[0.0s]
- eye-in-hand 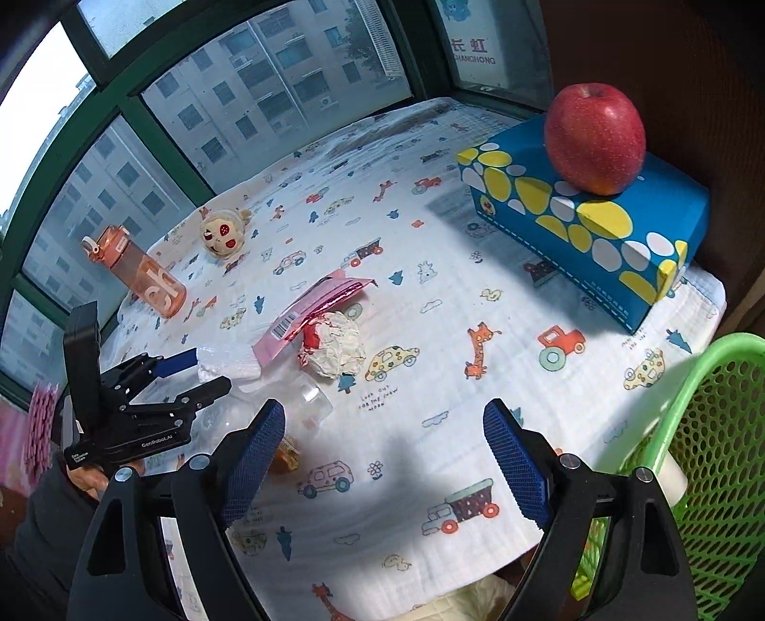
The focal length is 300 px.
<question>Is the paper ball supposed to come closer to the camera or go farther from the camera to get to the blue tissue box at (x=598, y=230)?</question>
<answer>Closer</answer>
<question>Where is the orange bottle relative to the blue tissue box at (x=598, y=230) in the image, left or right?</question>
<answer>Left</answer>
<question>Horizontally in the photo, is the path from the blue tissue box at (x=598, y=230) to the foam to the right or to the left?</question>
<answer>Left</answer>
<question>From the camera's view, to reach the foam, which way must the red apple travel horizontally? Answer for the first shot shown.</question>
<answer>Left</answer>
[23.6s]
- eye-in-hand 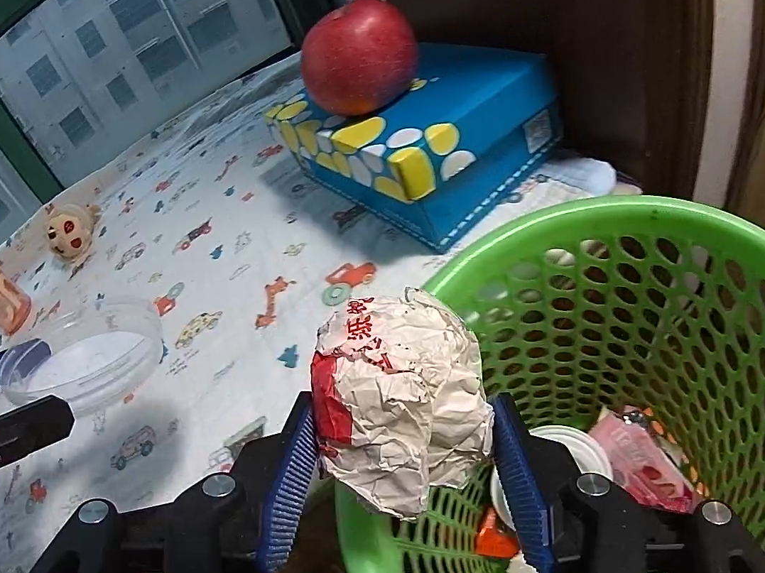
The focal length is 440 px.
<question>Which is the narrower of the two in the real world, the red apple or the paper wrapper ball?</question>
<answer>The paper wrapper ball</answer>
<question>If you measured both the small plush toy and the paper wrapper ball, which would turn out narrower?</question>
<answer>The paper wrapper ball</answer>
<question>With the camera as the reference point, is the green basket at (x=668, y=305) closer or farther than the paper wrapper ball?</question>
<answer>Farther</answer>
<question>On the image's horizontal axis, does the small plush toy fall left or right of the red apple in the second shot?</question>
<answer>Left</answer>
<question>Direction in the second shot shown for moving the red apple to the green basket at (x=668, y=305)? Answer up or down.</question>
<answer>Down</answer>
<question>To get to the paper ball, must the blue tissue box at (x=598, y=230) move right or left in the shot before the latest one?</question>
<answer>Left</answer>
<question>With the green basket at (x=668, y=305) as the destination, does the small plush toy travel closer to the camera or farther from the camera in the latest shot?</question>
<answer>Closer</answer>
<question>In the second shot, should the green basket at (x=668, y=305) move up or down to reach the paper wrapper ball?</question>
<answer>Down</answer>
